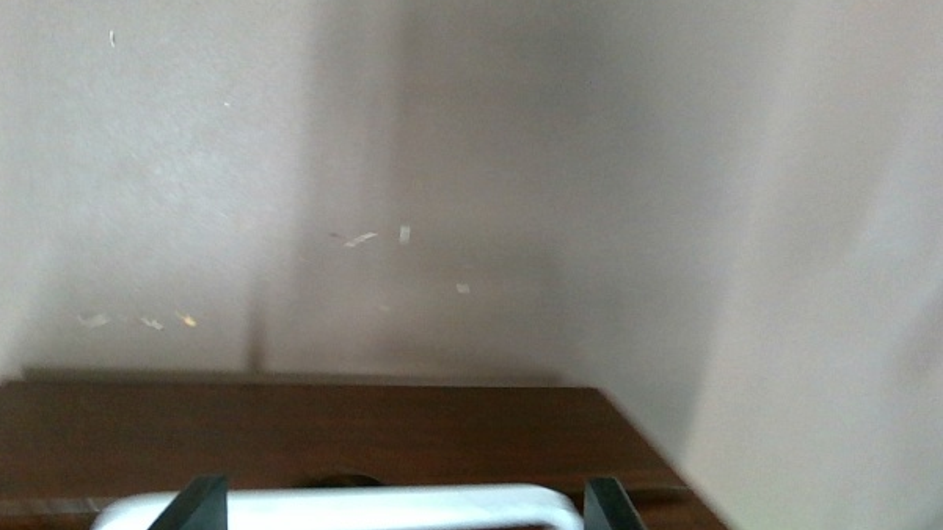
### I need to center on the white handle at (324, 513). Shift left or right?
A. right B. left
B

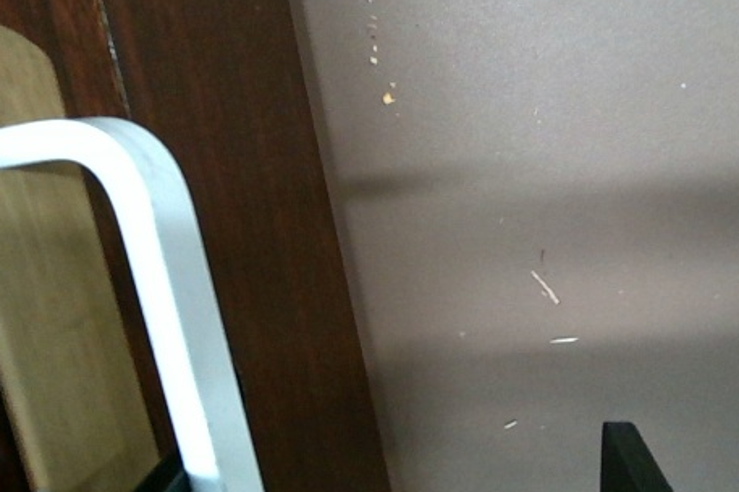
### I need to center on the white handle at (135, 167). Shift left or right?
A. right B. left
B

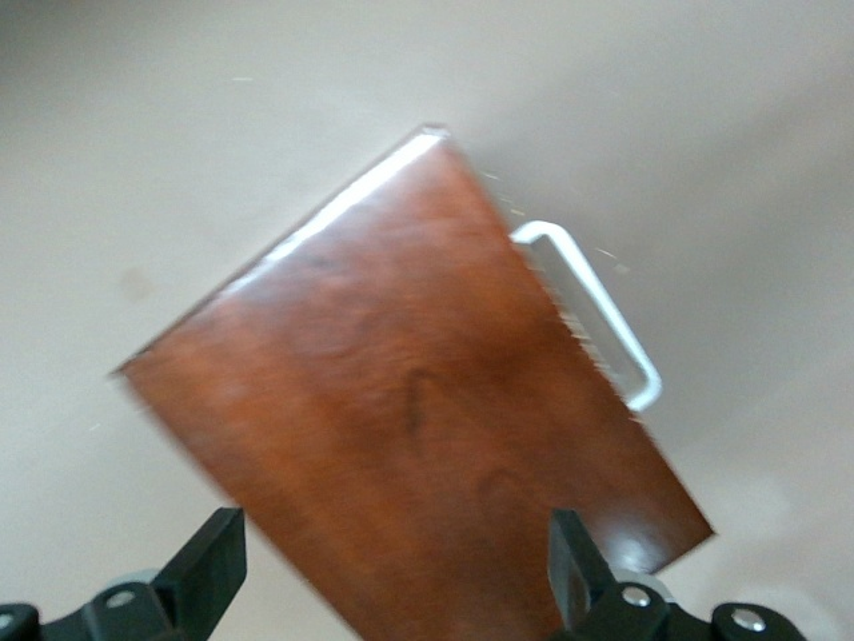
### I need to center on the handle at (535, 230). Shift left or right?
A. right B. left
A

